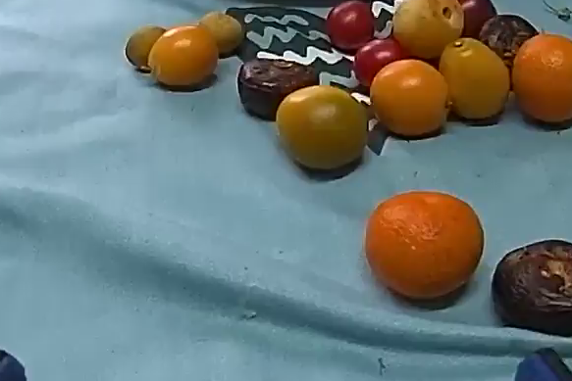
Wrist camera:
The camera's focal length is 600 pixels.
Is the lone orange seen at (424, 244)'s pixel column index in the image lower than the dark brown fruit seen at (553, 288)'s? Yes.
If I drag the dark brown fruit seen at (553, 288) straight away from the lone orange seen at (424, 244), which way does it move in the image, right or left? Right.
